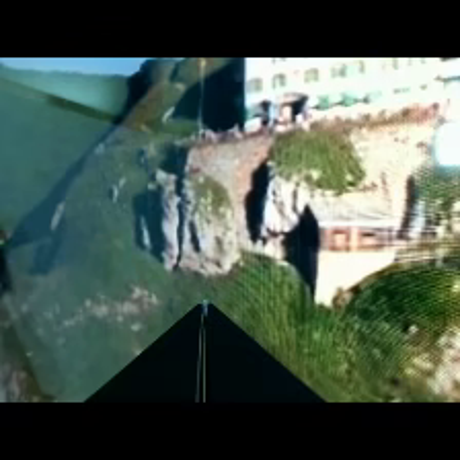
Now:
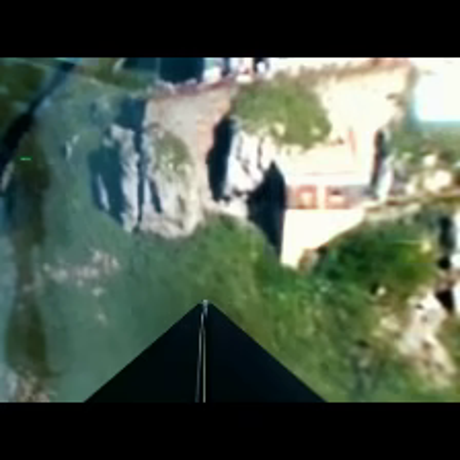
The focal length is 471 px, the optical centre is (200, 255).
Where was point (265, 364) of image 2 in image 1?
on the gripper
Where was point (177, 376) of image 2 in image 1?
on the gripper
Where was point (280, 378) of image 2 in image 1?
on the gripper
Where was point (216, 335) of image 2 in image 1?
on the gripper
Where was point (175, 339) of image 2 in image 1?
on the gripper
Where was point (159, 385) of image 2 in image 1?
on the gripper
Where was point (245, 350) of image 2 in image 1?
on the gripper
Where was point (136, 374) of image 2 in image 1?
on the gripper
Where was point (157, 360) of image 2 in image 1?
on the gripper
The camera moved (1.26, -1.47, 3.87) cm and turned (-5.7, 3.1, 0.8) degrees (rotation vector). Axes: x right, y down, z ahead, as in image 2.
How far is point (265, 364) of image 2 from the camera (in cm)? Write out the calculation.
In image 1: it moves with the camera, so can't triangulate
Depth by eye ≈ 11.8 cm
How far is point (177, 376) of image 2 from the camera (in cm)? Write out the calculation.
In image 1: it moves with the camera, so can't triangulate
Depth by eye ≈ 11.1 cm
